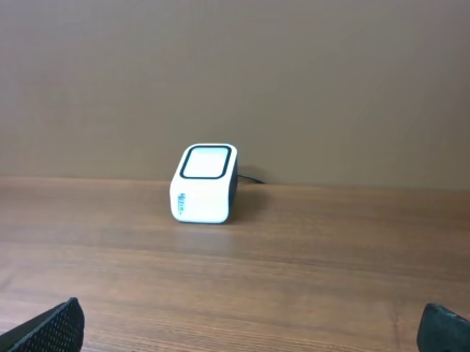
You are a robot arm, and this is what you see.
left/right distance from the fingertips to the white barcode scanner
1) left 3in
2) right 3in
1)
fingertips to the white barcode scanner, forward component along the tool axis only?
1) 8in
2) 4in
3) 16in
3)
